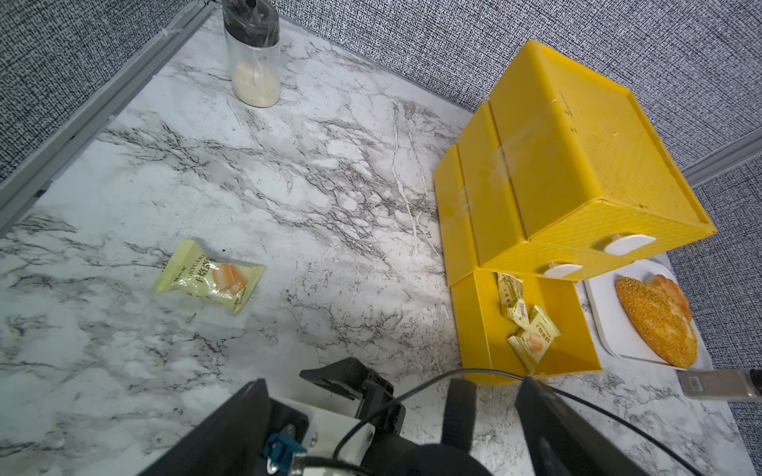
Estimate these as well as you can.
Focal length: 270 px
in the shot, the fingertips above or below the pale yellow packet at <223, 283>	Below.
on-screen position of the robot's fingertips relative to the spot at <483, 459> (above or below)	Above.
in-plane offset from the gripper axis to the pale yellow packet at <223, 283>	0.165 meters left, 0.065 meters down.
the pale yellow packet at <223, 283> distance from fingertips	0.237 meters.
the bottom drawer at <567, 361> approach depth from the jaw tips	0.214 meters.
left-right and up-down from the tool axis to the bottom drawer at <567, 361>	0.263 meters right, 0.236 meters down.
